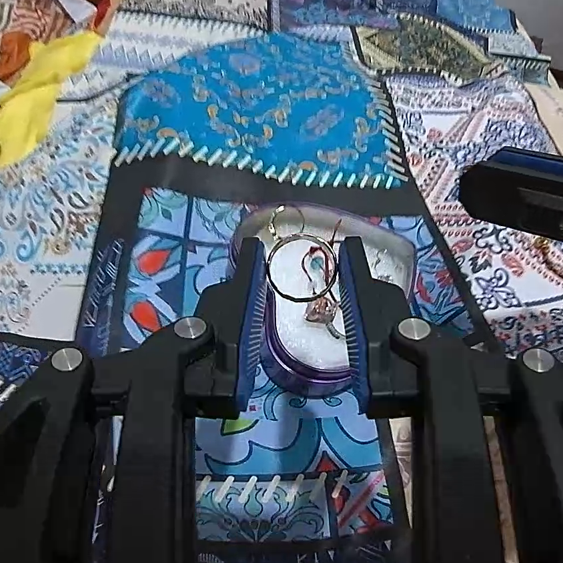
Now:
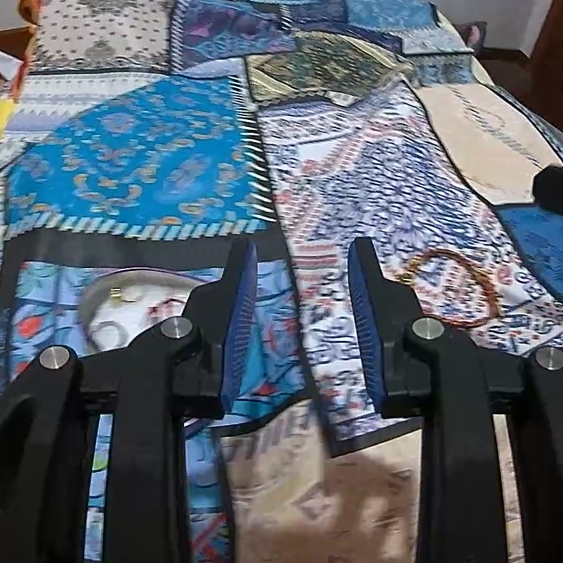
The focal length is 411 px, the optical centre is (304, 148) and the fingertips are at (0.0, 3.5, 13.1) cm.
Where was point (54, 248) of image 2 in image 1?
[183, 177]
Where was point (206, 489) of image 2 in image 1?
[367, 446]
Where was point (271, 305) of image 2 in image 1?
[418, 257]
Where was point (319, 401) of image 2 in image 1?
[496, 343]
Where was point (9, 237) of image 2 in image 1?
[120, 162]
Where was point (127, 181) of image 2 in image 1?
[259, 121]
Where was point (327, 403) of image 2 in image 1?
[503, 344]
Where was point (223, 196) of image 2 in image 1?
[359, 149]
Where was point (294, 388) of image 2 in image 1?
[465, 332]
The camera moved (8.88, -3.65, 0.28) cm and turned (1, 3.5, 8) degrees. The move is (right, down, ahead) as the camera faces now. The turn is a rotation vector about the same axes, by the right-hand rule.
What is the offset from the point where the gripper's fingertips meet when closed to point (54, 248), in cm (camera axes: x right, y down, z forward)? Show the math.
Same point in image 1: (183, 177)
Lens distortion: too large to triangulate
Estimated depth ~ 24.4 cm
Right of the camera ~ -17.6 cm
Down from the camera ~ 7.1 cm
From the fingertips = (right, down, depth) - fingertips = (-17.6, 7.1, 24.4) - (0.0, 3.5, 13.1) = (-17.6, 3.6, 11.3) cm
Is that point where the fingertips would close? no
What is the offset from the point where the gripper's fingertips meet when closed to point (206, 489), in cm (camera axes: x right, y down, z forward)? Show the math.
Same point in image 1: (367, 446)
Lens distortion: too large to triangulate
Estimated depth ~ 14.9 cm
Right of the camera ~ -4.9 cm
Down from the camera ~ 17.3 cm
From the fingertips = (right, down, depth) - fingertips = (-4.9, 17.3, 14.9) - (0.0, 3.5, 13.1) = (-4.9, 13.8, 1.8) cm
Is that point where the fingertips would close? no
